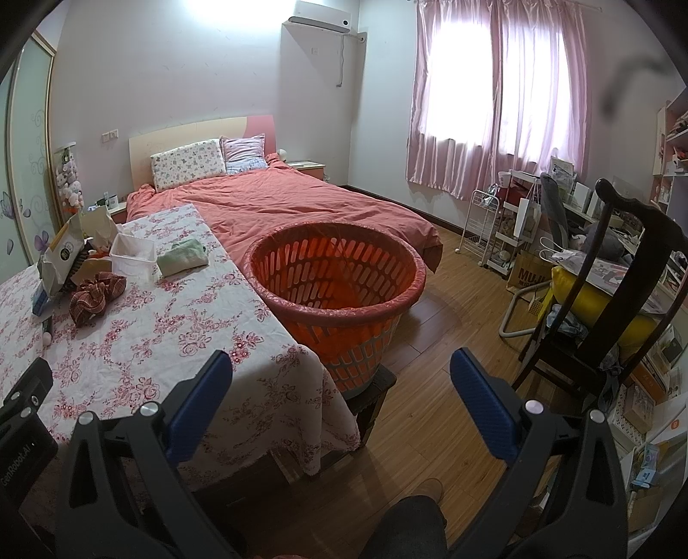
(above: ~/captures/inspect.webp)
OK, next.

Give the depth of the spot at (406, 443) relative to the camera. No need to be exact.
0.8 m, roughly.
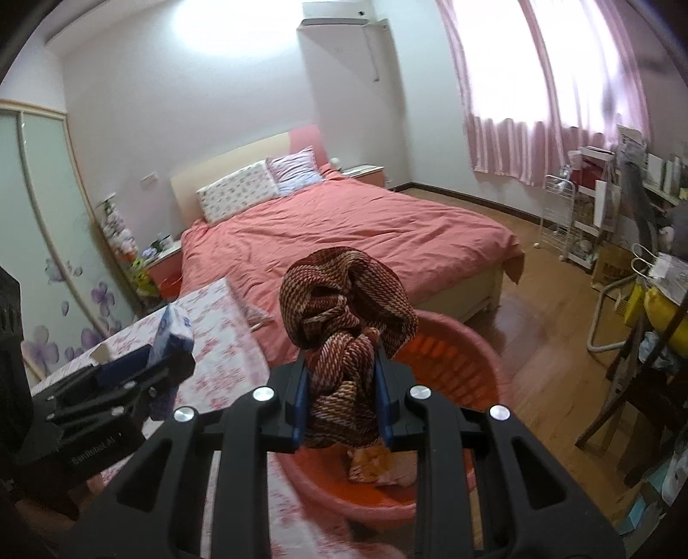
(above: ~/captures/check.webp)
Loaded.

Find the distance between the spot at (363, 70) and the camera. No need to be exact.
Close to 2.2 m.
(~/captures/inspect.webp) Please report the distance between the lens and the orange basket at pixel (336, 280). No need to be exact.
0.6 m, roughly.
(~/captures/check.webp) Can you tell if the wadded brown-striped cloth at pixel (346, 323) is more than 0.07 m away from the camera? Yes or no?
Yes
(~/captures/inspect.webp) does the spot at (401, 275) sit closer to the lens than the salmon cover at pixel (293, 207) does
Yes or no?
Yes
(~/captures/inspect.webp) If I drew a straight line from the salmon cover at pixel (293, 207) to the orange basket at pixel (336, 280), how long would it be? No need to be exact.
I'd say 0.9 m.
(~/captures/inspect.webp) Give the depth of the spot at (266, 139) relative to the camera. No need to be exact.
Estimated at 2.3 m.
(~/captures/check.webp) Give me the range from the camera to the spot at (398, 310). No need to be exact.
The depth is 0.1 m.
